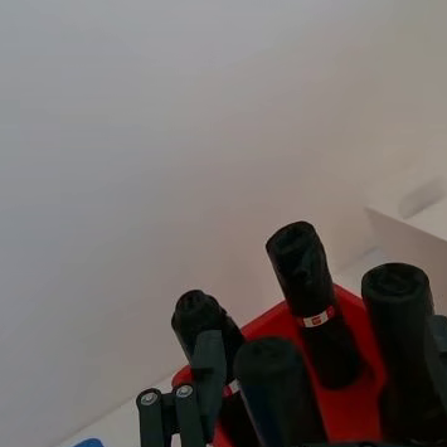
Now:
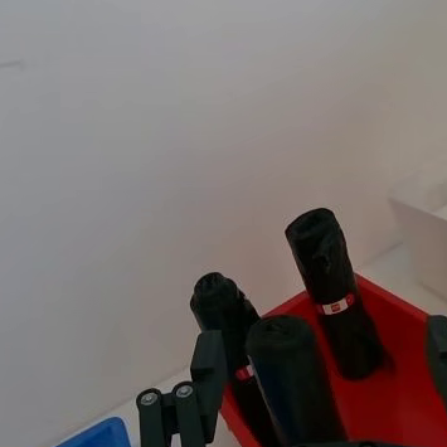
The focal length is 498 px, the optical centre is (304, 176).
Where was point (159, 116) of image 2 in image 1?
[133, 127]
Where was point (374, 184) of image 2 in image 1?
[349, 191]
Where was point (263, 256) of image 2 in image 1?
[240, 265]
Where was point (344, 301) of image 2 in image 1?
[325, 313]
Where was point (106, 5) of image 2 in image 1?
[78, 13]
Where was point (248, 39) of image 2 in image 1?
[224, 48]
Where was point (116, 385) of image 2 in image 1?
[90, 402]
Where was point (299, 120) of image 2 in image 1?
[275, 129]
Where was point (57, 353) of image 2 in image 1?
[28, 372]
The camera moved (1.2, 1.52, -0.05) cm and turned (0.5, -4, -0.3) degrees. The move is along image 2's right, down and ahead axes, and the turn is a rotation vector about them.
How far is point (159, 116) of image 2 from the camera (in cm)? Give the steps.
In image 1: (133, 127)
Lens distortion: small
With the camera's turn undone = (133, 127) rotated by (-0.5, 4, 0.3) degrees = (171, 132)
Shift in y = 132 − 116 = 16 px
Pixels from centre = 132 − 176 = -44 px
Depth = (focal length × move down − pixels from centre × move ahead) / shift = (498 × 1.52 − (-44) × (-0.05)) / 16 = (756.96 − 2.2) / 16 = 754.76 / 16 = 47.2 cm
